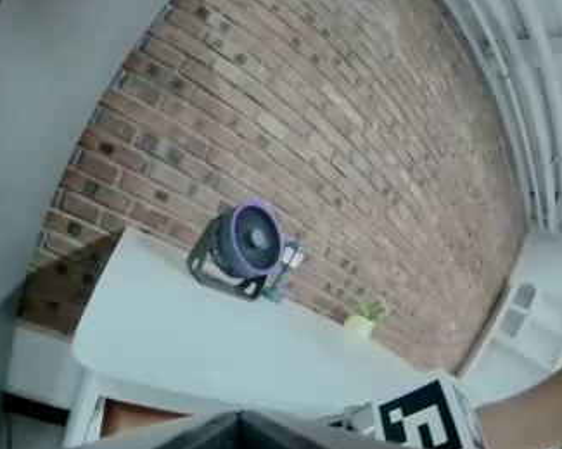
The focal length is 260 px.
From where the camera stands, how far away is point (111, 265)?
0.30m

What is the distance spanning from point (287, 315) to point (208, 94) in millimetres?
636

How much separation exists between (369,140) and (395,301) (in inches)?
31.51

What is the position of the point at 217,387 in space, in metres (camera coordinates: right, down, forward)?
(-0.049, 0.131, 0.179)

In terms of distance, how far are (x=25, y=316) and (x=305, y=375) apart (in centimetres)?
78.0

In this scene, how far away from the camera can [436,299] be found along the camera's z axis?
153.4cm

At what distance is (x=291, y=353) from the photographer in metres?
0.37

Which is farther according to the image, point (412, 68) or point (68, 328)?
point (412, 68)

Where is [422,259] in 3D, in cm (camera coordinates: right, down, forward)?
(75.9, 16.2, 134.5)

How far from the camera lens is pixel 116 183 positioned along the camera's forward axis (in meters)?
0.61

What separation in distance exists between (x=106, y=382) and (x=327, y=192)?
0.88 meters

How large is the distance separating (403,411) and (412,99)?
1.27 m

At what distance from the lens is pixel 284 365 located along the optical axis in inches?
12.07

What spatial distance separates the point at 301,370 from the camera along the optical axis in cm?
32.1

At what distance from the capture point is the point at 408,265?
1287mm

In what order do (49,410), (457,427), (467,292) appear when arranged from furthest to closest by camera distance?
(467,292)
(49,410)
(457,427)

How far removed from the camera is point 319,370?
0.36 metres

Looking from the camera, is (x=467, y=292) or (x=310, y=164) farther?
(x=467, y=292)

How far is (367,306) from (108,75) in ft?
3.65

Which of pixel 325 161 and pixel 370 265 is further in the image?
pixel 370 265

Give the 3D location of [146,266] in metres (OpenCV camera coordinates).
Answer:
(-0.217, 0.062, 0.384)

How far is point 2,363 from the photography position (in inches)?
14.80

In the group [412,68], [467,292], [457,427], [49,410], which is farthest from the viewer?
[467,292]
